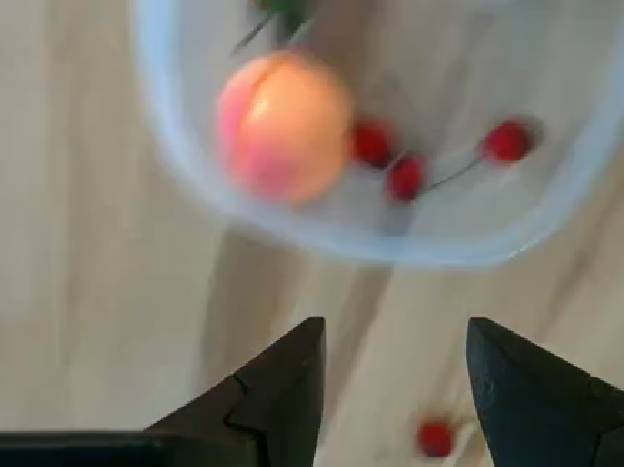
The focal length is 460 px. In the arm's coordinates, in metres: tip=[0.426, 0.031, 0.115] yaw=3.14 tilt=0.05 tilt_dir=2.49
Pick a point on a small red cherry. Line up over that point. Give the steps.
Small red cherry: at (406, 173)
Spot straight below the gripper: (375, 207)
Offset right in the picture ≈ 0.014 m
Offset up in the picture ≈ 0.017 m
Picture right, in the arm's axes = (cos(yaw), sin(yaw)) = (cos(3.14), sin(3.14)) = (-1.000, 0.002)
Picture up, in the arm's axes = (-sin(yaw), cos(yaw)) = (-0.002, -1.000)
Move = offset right × picture right + offset up × picture up = 0.014 × (-1.000, 0.002) + 0.017 × (-0.002, -1.000) = (-0.014, -0.017) m
New position = tip + move = (0.426, 0.031) + (-0.014, -0.017) = (0.412, 0.014) m
Distance to move = √((-0.014)² + (-0.017)²) = 0.022 m
Already lined up (within 0.02 m)? 0.022 ≥ 0.02, so no
